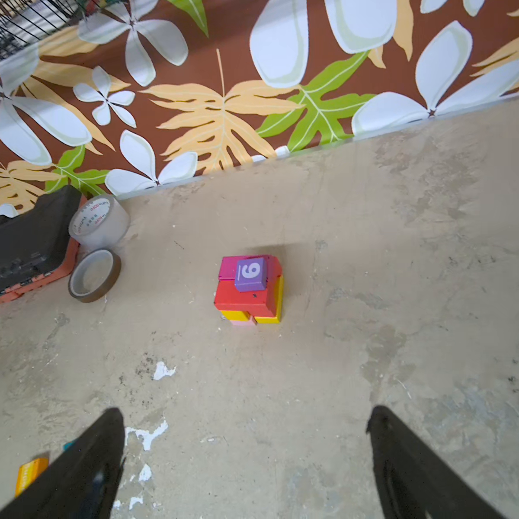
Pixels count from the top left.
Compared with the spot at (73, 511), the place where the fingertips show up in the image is higher.
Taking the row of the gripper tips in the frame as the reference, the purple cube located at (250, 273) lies above it.
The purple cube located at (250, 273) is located 21cm from the end effector's fingertips.
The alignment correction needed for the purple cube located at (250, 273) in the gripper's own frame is 1cm right and 6cm down.
